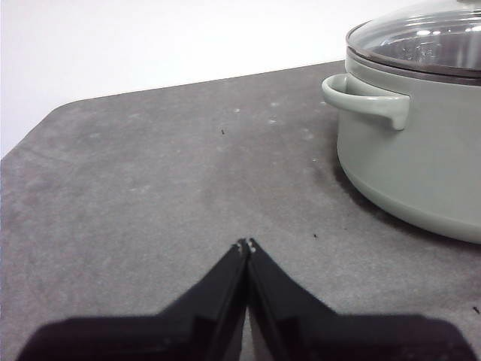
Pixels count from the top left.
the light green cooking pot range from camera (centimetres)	22.8
